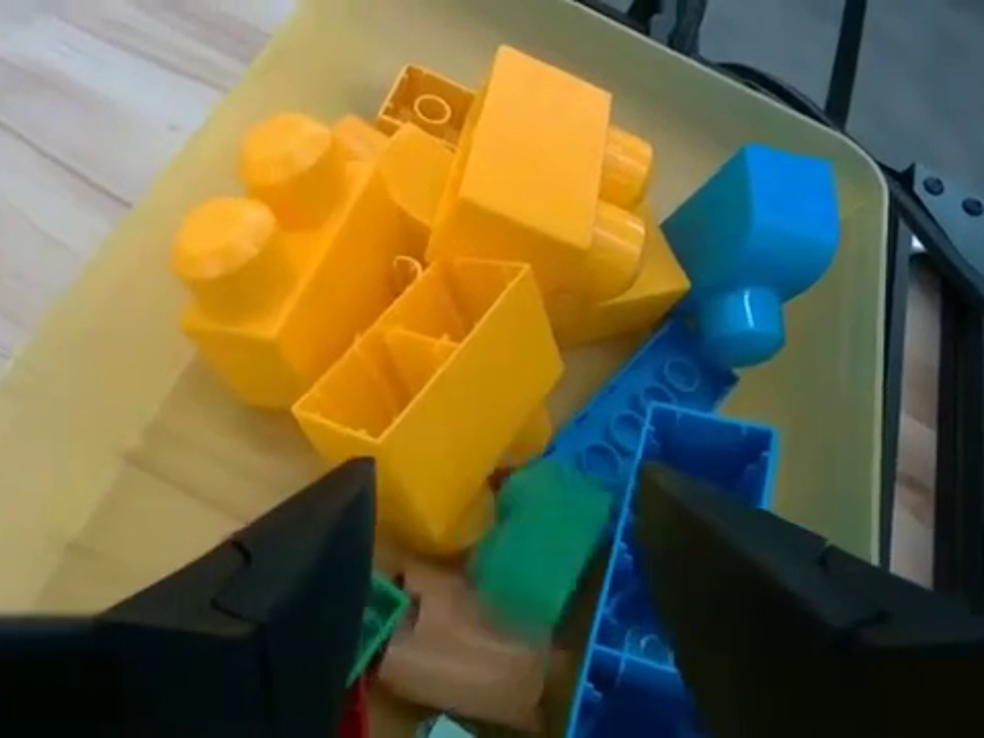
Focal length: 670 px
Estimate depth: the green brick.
Approx. 16.2 cm
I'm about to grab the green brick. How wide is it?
Approx. 2.4 cm
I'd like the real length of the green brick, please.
Approx. 4.6 cm
